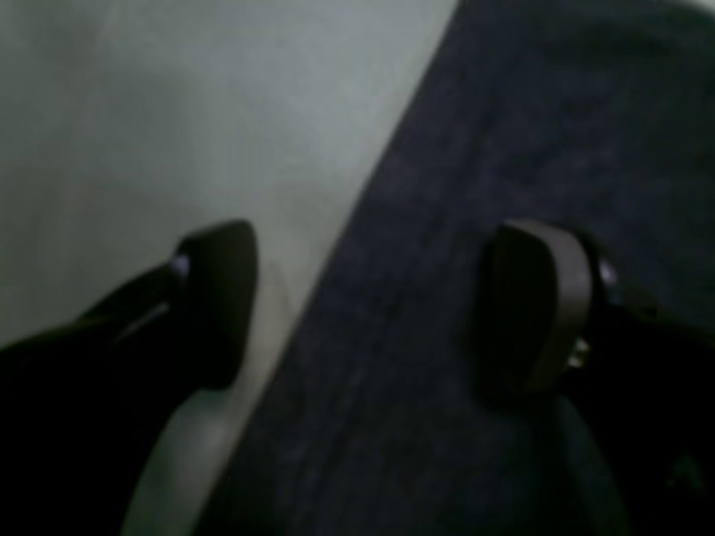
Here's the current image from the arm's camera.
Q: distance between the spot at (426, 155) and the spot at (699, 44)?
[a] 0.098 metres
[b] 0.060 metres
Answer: a
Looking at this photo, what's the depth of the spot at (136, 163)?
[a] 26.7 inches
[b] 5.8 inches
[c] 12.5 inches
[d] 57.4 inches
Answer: b
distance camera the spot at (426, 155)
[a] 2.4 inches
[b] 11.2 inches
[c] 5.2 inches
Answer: c
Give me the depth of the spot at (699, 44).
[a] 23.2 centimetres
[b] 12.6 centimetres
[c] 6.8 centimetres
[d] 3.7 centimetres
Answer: b
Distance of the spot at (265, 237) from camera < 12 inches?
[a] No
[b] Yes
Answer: b
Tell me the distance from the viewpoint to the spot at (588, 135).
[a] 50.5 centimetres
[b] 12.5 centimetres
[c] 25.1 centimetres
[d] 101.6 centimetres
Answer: b
